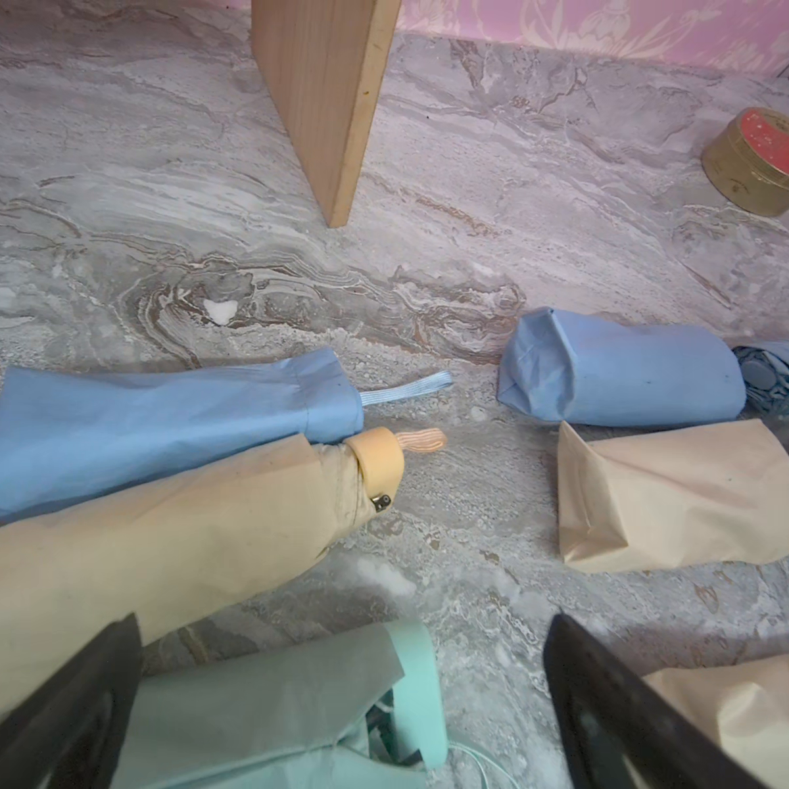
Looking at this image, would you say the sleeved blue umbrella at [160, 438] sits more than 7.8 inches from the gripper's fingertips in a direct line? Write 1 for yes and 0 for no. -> 0
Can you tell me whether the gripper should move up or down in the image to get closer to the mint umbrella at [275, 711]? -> Down.
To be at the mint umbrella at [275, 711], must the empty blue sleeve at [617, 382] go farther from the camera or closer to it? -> Closer.
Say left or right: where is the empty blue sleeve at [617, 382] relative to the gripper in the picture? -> Right.
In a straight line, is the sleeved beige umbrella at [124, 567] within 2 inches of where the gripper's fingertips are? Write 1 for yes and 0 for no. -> 0
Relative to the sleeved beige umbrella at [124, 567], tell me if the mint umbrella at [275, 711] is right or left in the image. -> Right.
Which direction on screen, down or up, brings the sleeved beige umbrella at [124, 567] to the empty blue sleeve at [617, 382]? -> Up.
